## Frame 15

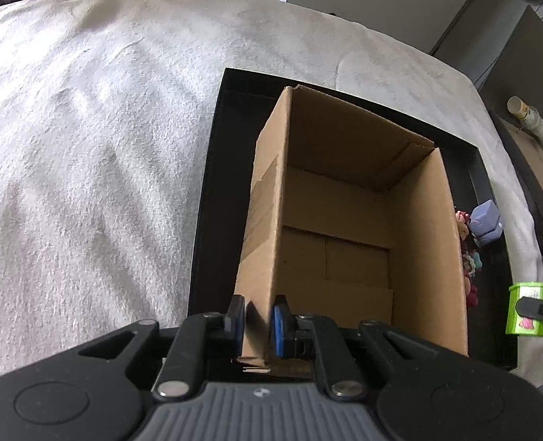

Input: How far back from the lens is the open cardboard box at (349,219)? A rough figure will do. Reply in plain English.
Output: Measured from the camera, the open cardboard box at (349,219) is 11 inches away.
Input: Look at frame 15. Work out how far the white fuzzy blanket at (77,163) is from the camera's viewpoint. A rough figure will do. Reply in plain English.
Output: Along the camera's viewing axis, the white fuzzy blanket at (77,163) is 10 inches out.
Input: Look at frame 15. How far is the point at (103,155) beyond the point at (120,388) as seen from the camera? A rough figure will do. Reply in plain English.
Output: The difference in camera distance, the point at (103,155) minus the point at (120,388), is 9 inches.
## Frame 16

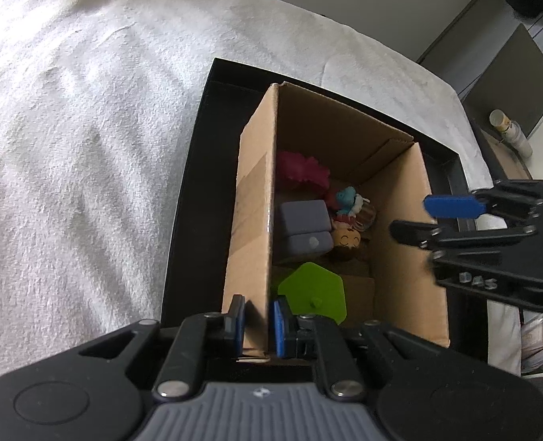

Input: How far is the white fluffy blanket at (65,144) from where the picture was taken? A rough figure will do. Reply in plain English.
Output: Seen from the camera, the white fluffy blanket at (65,144) lies at a depth of 10 inches.
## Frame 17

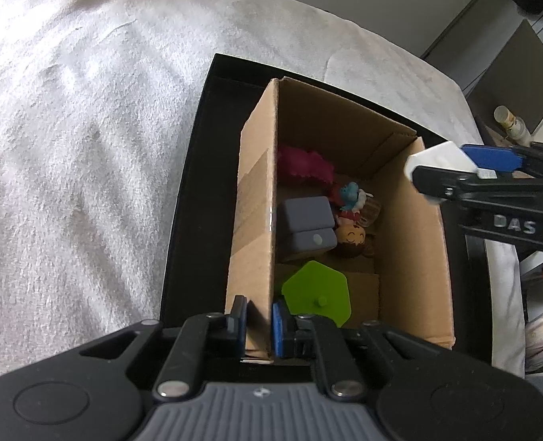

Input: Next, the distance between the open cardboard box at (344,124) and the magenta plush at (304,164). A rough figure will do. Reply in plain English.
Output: Going straight from the open cardboard box at (344,124) to the magenta plush at (304,164) covers 2 inches.
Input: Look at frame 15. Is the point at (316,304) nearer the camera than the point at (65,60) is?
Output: yes
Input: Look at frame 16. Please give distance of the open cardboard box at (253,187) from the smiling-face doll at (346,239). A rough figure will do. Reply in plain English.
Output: The distance of the open cardboard box at (253,187) from the smiling-face doll at (346,239) is about 5 inches.
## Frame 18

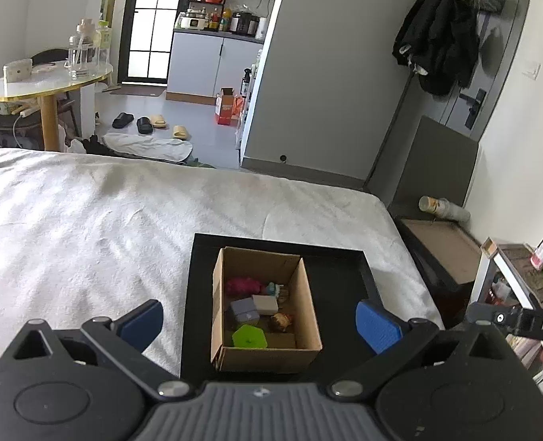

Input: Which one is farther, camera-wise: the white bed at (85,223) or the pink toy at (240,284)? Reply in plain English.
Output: Measured from the camera, the farther of the white bed at (85,223) and the pink toy at (240,284) is the white bed.
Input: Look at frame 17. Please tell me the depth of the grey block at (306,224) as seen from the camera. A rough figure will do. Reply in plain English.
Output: The grey block at (306,224) has a depth from the camera of 9 inches.
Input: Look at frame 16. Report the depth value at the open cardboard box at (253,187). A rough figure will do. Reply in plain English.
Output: Looking through the camera, the open cardboard box at (253,187) is about 8 inches away.
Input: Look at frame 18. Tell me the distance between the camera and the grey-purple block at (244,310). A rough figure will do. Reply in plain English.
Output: As far as I can tell, the grey-purple block at (244,310) is 20 inches from the camera.
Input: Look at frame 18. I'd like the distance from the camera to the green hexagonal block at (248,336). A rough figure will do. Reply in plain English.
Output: The camera sees the green hexagonal block at (248,336) at a depth of 18 inches.
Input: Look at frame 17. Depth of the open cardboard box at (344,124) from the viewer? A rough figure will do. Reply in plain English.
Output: The range from the camera to the open cardboard box at (344,124) is 10 inches.
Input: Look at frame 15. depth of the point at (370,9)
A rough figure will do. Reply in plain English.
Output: The scene depth at the point at (370,9) is 51 inches.
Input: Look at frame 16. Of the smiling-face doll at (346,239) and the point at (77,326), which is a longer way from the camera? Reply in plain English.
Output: Depth comparison of the smiling-face doll at (346,239) and the point at (77,326): the farther is the smiling-face doll at (346,239).
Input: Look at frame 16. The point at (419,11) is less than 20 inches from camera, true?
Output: no
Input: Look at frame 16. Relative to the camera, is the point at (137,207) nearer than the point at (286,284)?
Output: no
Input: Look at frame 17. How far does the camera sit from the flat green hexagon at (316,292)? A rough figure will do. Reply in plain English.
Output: Relative to the camera, the flat green hexagon at (316,292) sits at a depth of 8 inches.
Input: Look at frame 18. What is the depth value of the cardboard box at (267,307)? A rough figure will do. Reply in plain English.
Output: The cardboard box at (267,307) has a depth from the camera of 21 inches.
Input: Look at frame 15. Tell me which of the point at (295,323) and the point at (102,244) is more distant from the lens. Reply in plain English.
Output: Of the point at (295,323) and the point at (102,244), the one sitting further away is the point at (102,244).
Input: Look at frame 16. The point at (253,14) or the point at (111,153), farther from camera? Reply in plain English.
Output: When the point at (253,14) and the point at (111,153) are compared by camera distance, the farther is the point at (253,14).
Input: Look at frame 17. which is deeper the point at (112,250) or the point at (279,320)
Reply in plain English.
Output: For the point at (112,250) versus the point at (279,320), the deeper object is the point at (112,250).
